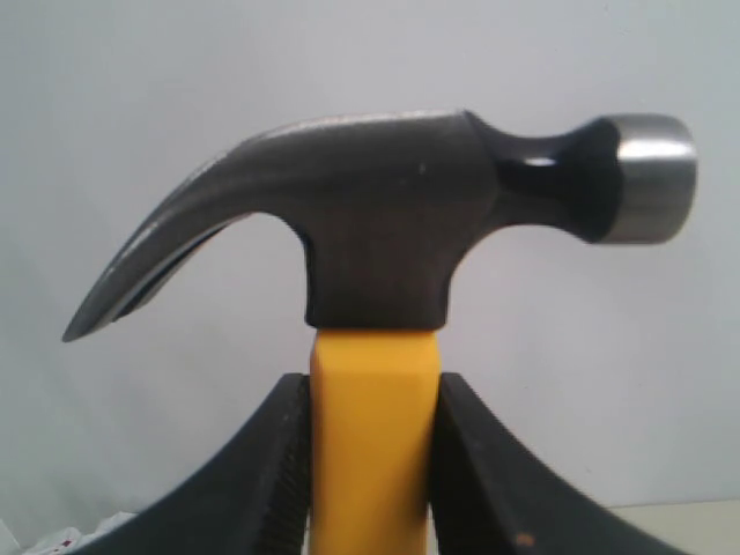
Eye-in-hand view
Question: Of the spot at column 157, row 54 and the spot at column 143, row 457, which is a longer way from the camera?
Options: the spot at column 143, row 457 | the spot at column 157, row 54
Answer: the spot at column 143, row 457

Question: Find the distance between the spot at column 223, row 537 and the camera.
Options: 2.5 inches | 1.7 inches | 0.8 inches | 1.2 inches
Answer: 2.5 inches

Question: Identify the one closer to the camera: the spot at column 287, row 41 or the spot at column 202, row 429.
Options: the spot at column 202, row 429 | the spot at column 287, row 41
Answer: the spot at column 287, row 41

